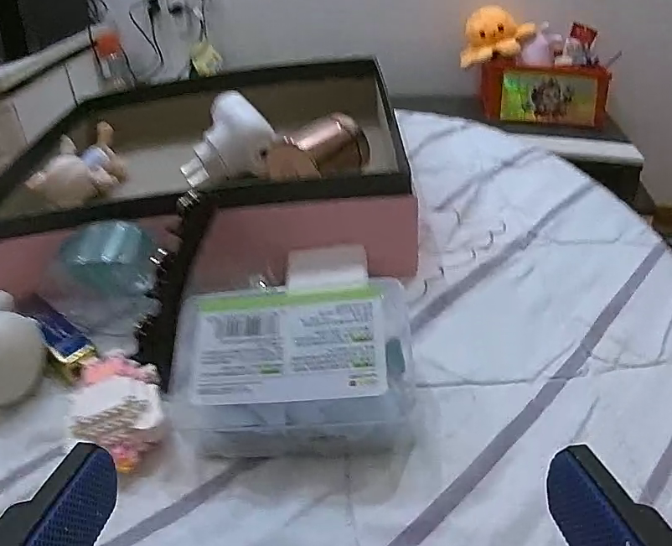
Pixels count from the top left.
I need to know which is nearer the camera, point (106, 408) or point (51, 248). Point (106, 408) is nearer the lens.
Next, the distance between point (51, 248) and point (669, 404). Give it in cm. 31.8 cm
How much greater is the camera distance to point (75, 100) than to point (606, 208) in cm? Just about 95.6 cm.
Point (669, 404) is how far from the camera in cm? The camera is 18.2 cm from point (669, 404).
Which is farther out, point (416, 301) or point (480, 501)? Farther: point (416, 301)
Next, the distance between point (416, 301) and point (480, 501). Give it in cm. About 11.0 cm.
Estimate the real-world distance between point (75, 100) and point (606, 208). Give it in cm. Just about 138.9 cm.
